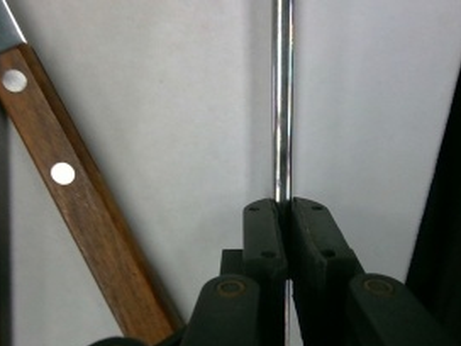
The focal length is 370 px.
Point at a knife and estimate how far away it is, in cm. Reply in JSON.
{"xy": [134, 292], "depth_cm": 10.8}
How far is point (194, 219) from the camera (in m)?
0.115
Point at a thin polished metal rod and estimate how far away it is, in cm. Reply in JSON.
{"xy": [283, 60], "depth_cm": 11.0}
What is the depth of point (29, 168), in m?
0.111
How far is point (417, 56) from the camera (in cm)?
11.4
